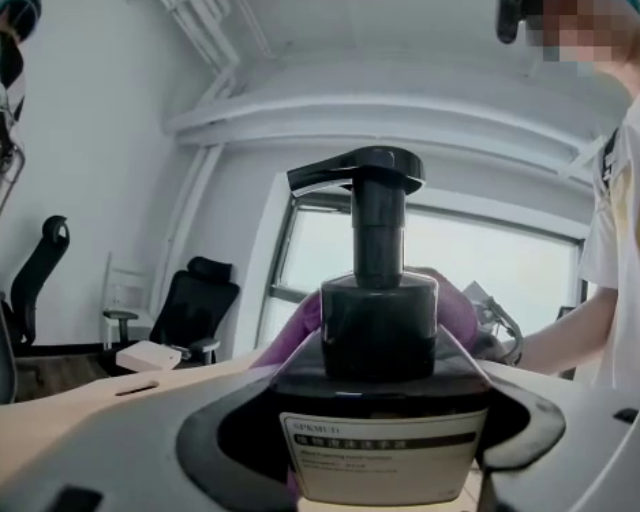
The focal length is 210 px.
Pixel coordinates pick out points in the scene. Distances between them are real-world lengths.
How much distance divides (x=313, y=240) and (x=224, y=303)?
81.1cm

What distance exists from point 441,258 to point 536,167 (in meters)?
0.90

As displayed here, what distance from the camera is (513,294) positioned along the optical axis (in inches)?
42.00

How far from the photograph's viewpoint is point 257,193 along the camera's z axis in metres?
1.59

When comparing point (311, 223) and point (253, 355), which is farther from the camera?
point (311, 223)

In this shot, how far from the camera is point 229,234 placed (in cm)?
161.4

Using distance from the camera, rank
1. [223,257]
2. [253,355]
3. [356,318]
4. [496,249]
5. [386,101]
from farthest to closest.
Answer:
1. [223,257]
2. [496,249]
3. [386,101]
4. [253,355]
5. [356,318]

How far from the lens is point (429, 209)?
1376mm

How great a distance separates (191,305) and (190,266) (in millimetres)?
293

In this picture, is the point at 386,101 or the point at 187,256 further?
the point at 187,256

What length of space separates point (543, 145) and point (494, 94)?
758 mm

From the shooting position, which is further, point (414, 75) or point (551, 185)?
point (414, 75)

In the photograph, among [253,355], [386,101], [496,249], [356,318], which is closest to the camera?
[356,318]

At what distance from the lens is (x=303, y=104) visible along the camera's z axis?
3.415 ft

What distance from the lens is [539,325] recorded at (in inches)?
36.96

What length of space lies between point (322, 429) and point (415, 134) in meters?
1.28

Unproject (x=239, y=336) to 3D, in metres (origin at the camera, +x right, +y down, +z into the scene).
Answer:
(-0.602, 0.574, 1.457)

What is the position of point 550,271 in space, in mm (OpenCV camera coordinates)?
(1723, 107, 954)

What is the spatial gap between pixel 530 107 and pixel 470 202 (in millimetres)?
1002

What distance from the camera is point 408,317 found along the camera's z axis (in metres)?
0.07

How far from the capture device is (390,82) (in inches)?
49.49

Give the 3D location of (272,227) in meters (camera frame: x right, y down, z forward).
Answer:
(-0.377, -0.223, 1.645)

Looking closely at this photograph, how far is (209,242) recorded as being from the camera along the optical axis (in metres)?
1.69
